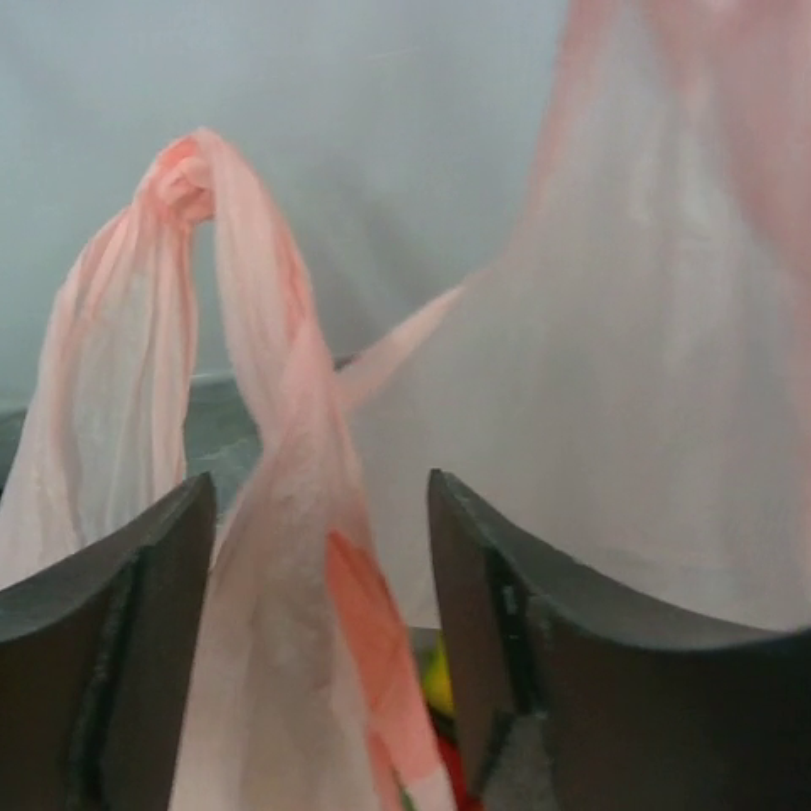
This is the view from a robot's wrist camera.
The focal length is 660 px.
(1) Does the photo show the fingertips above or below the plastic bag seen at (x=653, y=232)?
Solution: below
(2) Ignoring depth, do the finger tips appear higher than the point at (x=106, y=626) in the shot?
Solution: yes
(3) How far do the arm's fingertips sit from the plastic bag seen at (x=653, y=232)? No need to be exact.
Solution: 8 inches
